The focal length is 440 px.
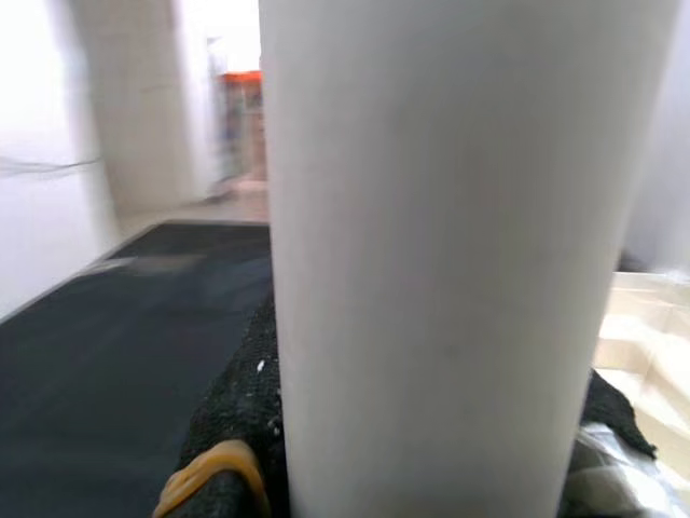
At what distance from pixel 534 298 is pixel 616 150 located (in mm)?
19

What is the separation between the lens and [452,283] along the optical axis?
52mm

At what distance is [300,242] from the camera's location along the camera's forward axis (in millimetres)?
58

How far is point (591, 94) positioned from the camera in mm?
45

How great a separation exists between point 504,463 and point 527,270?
29 mm

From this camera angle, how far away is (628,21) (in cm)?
4.3

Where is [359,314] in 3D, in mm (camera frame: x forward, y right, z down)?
(57, 1, 8)

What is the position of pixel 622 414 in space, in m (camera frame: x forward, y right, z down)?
(0.068, 0.043, 0.026)

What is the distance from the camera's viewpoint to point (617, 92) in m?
0.05

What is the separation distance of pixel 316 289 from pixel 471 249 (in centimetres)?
2.1

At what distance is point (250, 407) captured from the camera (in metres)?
0.06

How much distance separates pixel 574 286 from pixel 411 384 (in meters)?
0.02

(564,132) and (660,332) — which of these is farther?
(660,332)

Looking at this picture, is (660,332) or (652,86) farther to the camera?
(660,332)

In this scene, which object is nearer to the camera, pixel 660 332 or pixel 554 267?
pixel 554 267

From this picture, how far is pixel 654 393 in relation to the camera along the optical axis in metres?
0.28

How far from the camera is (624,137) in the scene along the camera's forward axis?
0.05 metres

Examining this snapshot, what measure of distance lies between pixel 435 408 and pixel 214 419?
0.101 ft

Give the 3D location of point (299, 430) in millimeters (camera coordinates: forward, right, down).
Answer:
(60, -7, 25)

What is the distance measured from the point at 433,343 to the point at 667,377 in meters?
0.32

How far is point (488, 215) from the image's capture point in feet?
0.16
